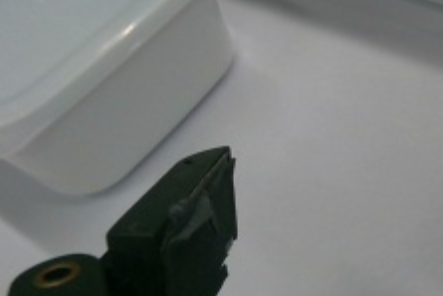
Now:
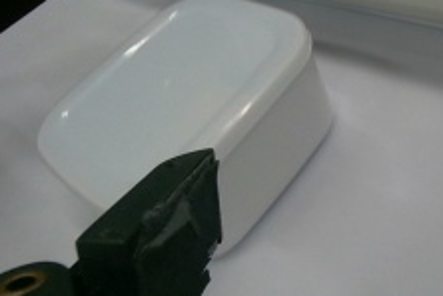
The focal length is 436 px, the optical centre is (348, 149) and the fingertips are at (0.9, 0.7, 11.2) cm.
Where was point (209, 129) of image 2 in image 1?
[83, 50]
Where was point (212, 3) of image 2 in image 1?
out of view
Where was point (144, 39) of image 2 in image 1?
out of view
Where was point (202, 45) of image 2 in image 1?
out of view
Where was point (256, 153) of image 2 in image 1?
[141, 81]
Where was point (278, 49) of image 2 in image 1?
out of view
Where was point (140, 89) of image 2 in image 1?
[8, 3]
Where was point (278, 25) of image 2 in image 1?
out of view
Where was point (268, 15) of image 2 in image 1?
out of view
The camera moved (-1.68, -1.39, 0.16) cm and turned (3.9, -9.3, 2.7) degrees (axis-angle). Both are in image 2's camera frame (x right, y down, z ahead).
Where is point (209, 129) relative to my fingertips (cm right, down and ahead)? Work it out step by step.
Same point in image 1: (83, 50)
Lens distortion: small
Without the rotation = (83, 50) rotated by (-3.9, 9.3, -2.7) degrees = (171, 97)
Parallax in x = 171 - 209 = -38 px
Pixels from centre = 171 - 348 = -177 px
Depth = (focal length * move right - pixels from centre * move ahead) / parallax = (436 * (-1.68) - (-177) * 0.16) / (-38) = (-732.48 - (-28.32)) / (-38) = -704.16 / (-38) = 18.5 cm
Right of the camera = (x - centre x) * depth / focal length = (209 - 348) * 18.5 / 436 = -5.9 cm
Down from the camera = (y - centre y) * depth / focal length = (129 - 149) * 18.5 / 436 = -0.8 cm
From the fingertips = (right, down, depth) - fingertips = (-5.9, -0.8, 18.5) - (0.9, 0.7, 11.2) = (-6.8, -1.5, 7.3) cm
Would the fingertips close on that exact spot? no
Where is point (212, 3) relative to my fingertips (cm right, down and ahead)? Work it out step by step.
Same point in image 1: out of view, so can't triangulate
Depth: about 23.9 cm
Right of the camera = (x - centre x) * depth / focal length = (212 - 348) * 23.9 / 436 = -7.5 cm
Down from the camera = (y - centre y) * depth / focal length = (3 - 149) * 23.9 / 436 = -8.0 cm
From the fingertips = (right, down, depth) - fingertips = (-7.5, -8.0, 23.9) - (0.9, 0.7, 11.2) = (-8.4, -8.7, 12.7) cm
Would the fingertips close on that exact spot? no
